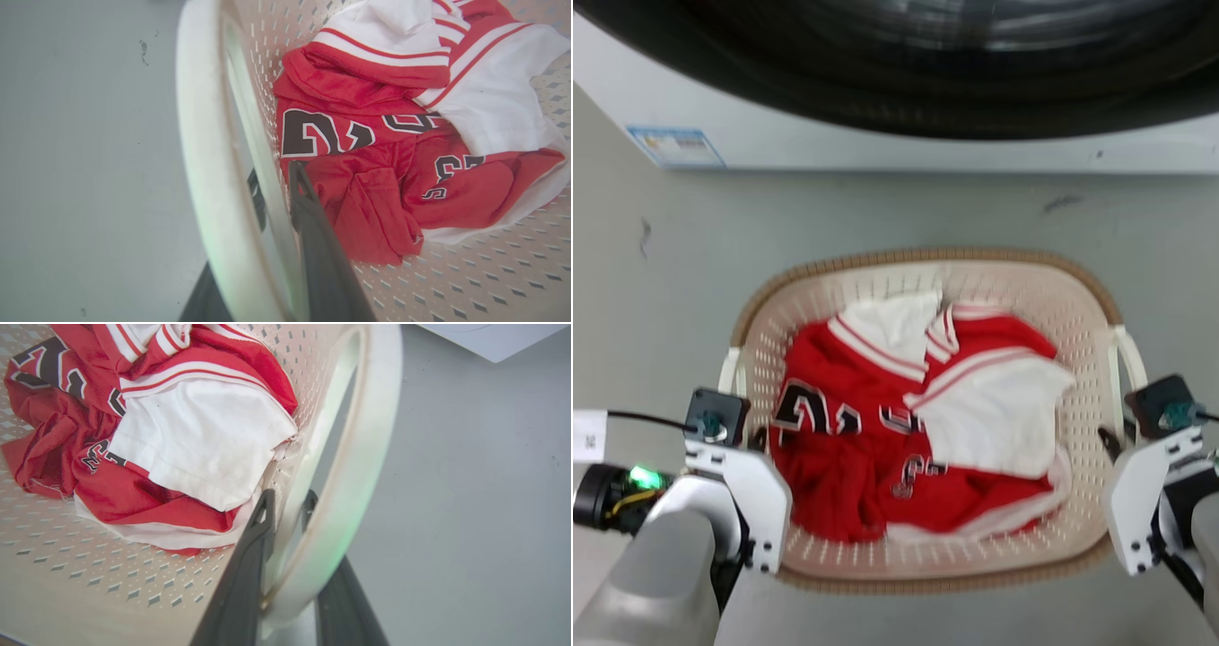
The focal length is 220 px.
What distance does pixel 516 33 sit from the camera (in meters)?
0.186

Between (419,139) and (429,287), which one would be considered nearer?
(429,287)

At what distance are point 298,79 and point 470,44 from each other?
0.543 ft

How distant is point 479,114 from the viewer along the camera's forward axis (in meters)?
0.195

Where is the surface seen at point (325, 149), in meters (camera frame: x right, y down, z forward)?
(0.043, -0.004, 0.223)

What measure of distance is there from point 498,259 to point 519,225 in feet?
0.180

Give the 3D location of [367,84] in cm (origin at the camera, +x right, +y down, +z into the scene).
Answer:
(8.1, -6.6, 21.0)

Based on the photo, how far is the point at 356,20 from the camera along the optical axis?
191 millimetres

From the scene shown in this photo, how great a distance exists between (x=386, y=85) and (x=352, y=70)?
39 millimetres

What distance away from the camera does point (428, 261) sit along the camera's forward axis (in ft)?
0.646

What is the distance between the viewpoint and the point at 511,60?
19.1cm

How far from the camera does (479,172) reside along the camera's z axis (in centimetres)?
19.6

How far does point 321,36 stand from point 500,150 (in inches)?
7.45

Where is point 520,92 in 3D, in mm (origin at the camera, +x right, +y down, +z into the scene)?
(215, -55, 187)

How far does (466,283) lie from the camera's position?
162mm

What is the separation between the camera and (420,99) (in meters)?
0.207

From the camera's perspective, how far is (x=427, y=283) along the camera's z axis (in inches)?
6.83

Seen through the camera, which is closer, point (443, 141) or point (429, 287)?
point (429, 287)

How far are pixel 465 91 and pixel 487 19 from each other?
0.236 ft

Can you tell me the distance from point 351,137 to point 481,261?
152mm

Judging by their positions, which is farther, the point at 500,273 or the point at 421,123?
the point at 421,123
